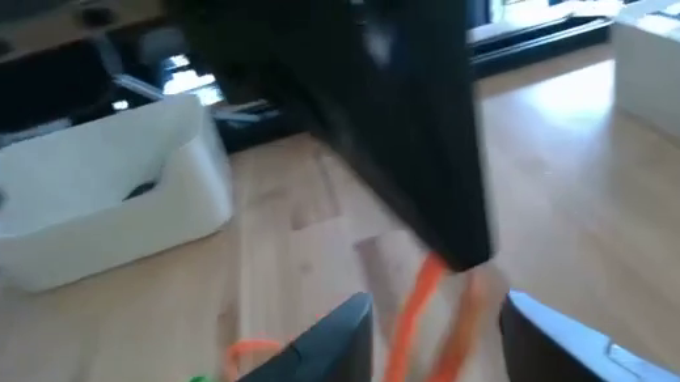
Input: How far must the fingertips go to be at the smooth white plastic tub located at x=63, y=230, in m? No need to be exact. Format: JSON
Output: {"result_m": 0.34}
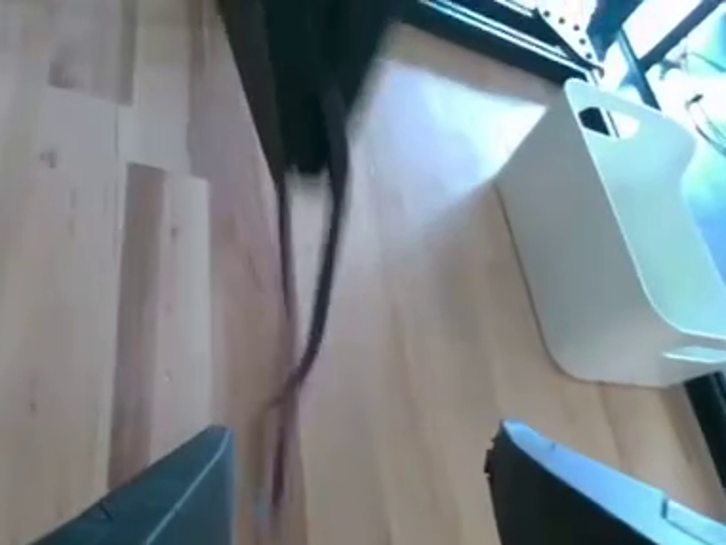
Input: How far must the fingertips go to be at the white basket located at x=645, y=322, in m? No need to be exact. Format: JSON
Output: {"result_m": 0.30}
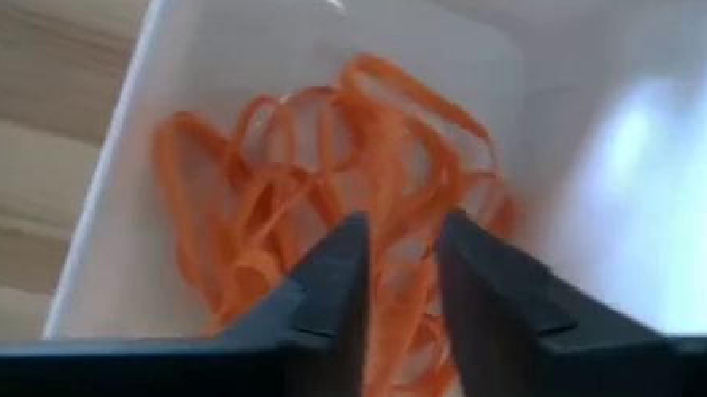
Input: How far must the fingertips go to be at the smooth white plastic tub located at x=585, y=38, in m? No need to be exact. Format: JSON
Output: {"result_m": 0.10}
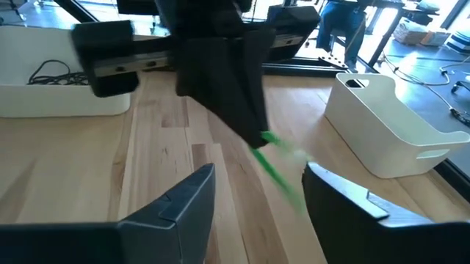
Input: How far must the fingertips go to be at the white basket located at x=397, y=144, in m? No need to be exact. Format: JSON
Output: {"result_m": 0.30}
